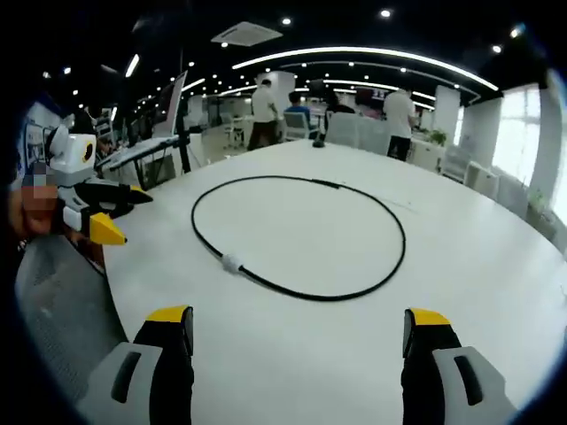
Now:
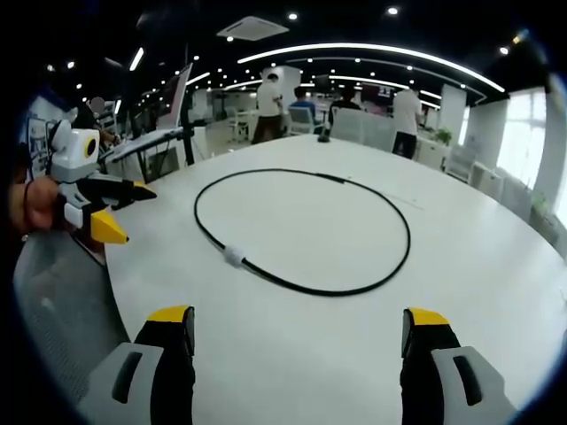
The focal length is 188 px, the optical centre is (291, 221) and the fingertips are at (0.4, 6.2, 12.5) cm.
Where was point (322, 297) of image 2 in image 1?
[319, 302]
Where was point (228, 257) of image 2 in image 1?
[225, 265]
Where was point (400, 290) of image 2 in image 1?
[396, 293]
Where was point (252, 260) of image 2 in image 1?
[250, 268]
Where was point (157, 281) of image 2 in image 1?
[156, 287]
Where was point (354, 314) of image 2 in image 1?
[351, 317]
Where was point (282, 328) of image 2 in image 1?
[280, 332]
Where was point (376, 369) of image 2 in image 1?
[373, 369]
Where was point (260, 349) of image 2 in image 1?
[258, 352]
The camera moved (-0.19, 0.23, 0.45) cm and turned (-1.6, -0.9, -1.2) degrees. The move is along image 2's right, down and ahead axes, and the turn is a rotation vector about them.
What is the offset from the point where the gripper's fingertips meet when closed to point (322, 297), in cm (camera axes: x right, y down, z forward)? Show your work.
In image 1: (319, 302)
Lens distortion: small
Corrected for the turn = (319, 302) rotated by (1.6, 0.9, 1.2) degrees = (320, 297)
Parallax in x = 320 − 322 = -2 px, too small to triangulate
Depth by eye ≈ 21.2 cm
Right of the camera ≈ 3.6 cm
Down from the camera ≈ 9.2 cm
Offset = (right, down, depth) − fingertips = (3.6, 9.2, 21.2) − (0.4, 6.2, 12.5) = (3.2, 3.0, 8.7) cm
Between the fingers? no
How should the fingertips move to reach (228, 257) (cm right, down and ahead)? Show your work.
In image 1: (225, 265)
Lens distortion: small
Corrected for the turn = (225, 265) rotated by (1.6, 0.9, 1.2) degrees = (228, 258)
Parallax in y = 258 − 257 = 1 px, too small to triangulate
Depth by eye ≈ 25.4 cm
Right of the camera ≈ -9.0 cm
Down from the camera ≈ 5.2 cm
Offset = (right, down, depth) − fingertips = (-9.0, 5.2, 25.4) − (0.4, 6.2, 12.5) = (-9.4, -1.0, 12.9) cm
Between the fingers? no
